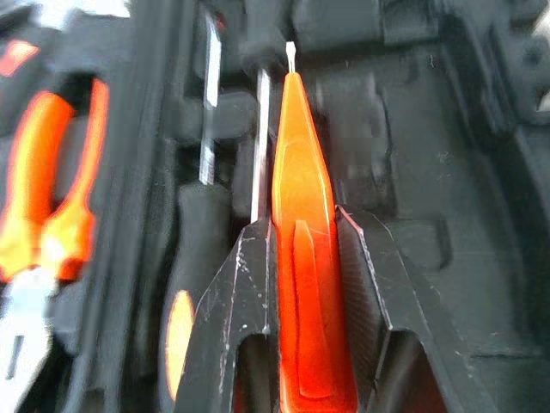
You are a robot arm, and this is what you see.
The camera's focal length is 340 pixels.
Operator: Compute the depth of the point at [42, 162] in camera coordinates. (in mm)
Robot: 150 mm
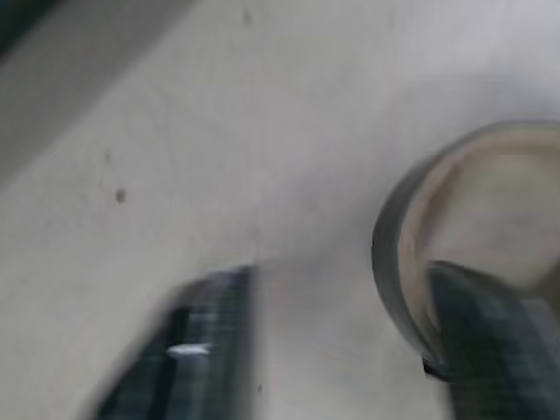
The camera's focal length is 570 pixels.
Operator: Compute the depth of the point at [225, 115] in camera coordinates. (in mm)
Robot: 111 mm
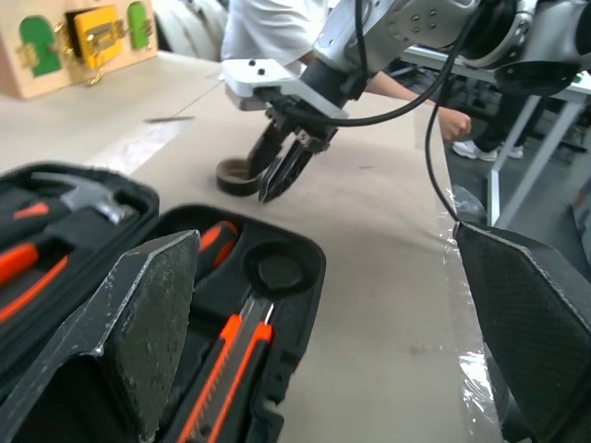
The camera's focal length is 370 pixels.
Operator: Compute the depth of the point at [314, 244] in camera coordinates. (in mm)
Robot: 285 mm
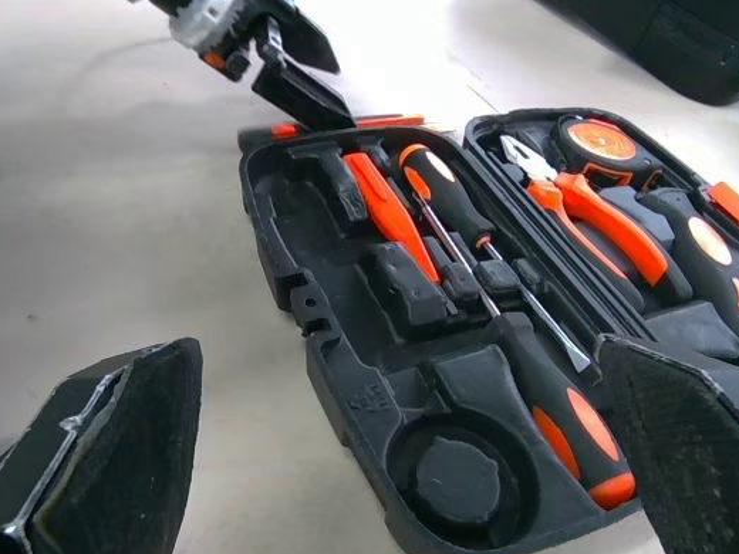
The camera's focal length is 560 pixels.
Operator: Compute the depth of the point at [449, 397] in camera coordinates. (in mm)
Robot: 232 mm
